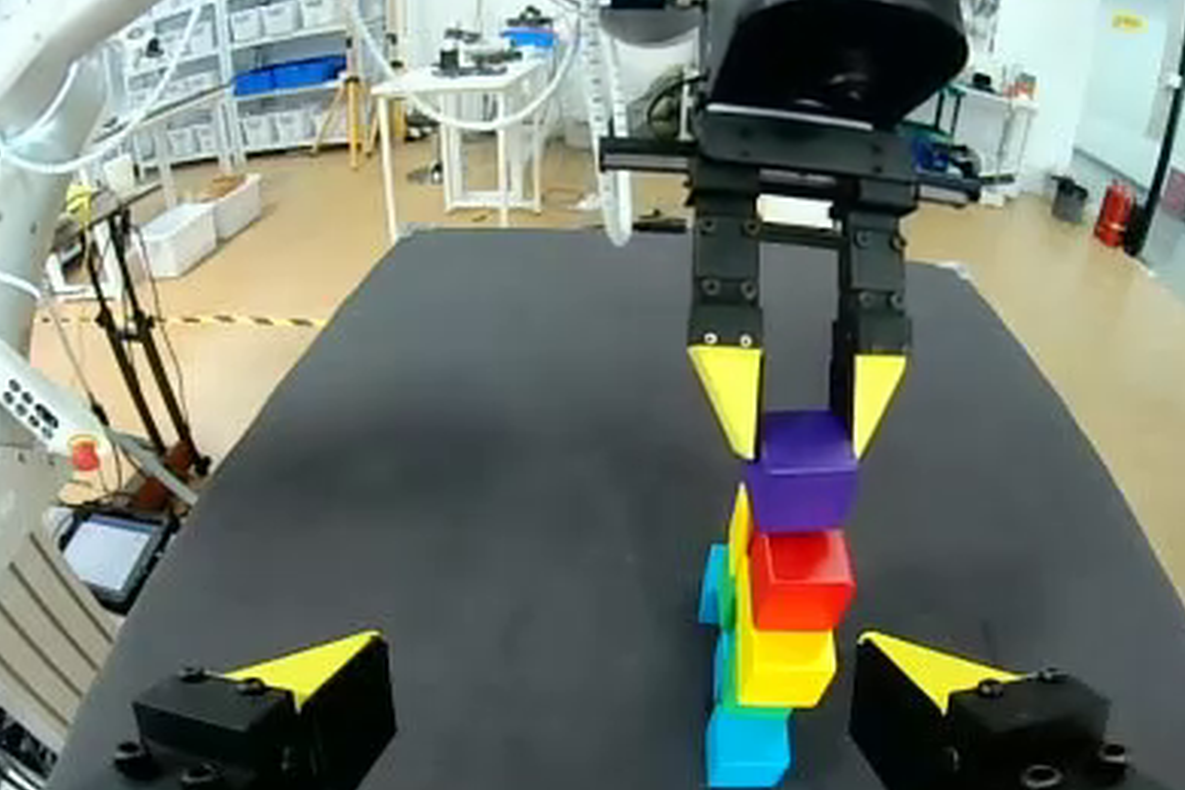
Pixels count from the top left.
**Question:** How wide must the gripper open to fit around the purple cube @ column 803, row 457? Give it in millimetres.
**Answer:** 34 mm.

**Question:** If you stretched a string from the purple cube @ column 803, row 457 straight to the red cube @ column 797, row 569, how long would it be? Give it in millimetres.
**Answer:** 38 mm.

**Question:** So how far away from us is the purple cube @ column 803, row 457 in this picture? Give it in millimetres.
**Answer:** 198 mm.

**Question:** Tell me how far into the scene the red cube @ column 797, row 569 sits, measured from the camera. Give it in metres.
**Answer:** 0.204 m.

